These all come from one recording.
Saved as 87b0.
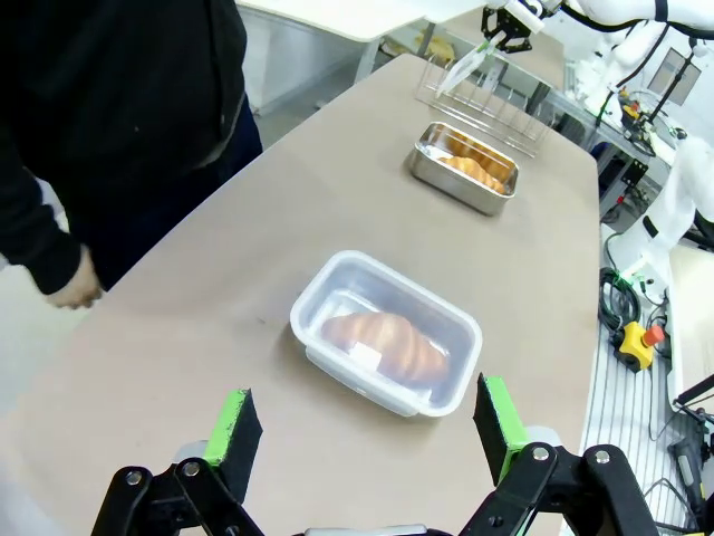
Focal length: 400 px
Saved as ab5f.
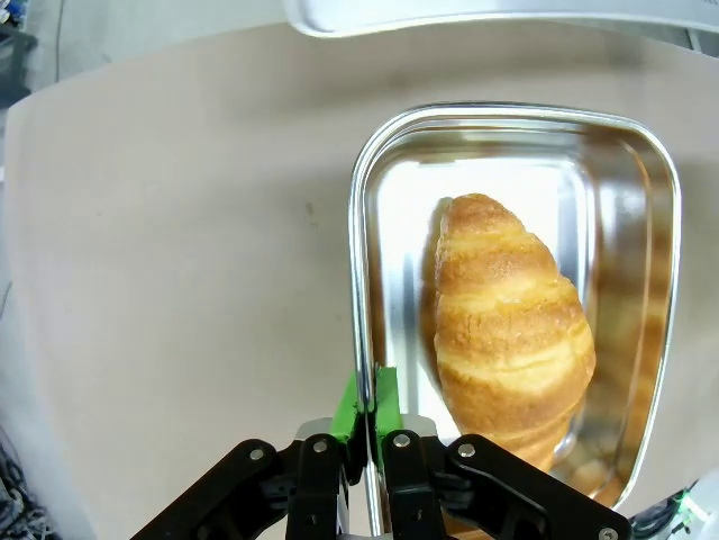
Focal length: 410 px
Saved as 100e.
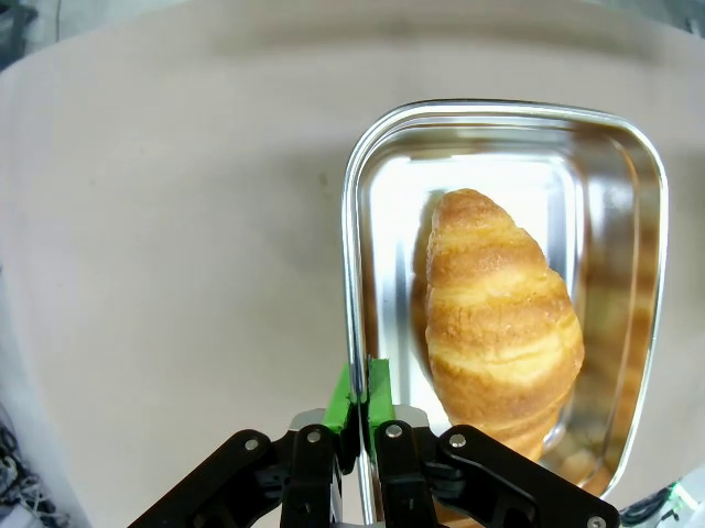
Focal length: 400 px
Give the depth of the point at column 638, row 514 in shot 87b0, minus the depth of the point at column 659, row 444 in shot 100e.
-29.3 centimeters
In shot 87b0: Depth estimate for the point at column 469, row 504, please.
37.4 centimeters
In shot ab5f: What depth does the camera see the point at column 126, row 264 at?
31.9 centimeters
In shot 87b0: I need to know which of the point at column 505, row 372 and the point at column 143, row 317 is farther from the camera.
the point at column 505, row 372
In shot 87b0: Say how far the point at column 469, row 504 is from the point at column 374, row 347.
20.2 centimeters
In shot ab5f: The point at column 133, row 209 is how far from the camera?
31.5 centimeters
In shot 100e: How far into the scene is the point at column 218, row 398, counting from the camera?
30.8 centimeters
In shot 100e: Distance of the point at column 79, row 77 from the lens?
26.3 centimeters
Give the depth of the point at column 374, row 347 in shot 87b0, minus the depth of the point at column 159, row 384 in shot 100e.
11.6 centimeters
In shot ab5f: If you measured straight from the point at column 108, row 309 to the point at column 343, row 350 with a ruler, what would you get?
21.7 centimeters
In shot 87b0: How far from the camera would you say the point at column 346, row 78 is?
272.0 centimeters
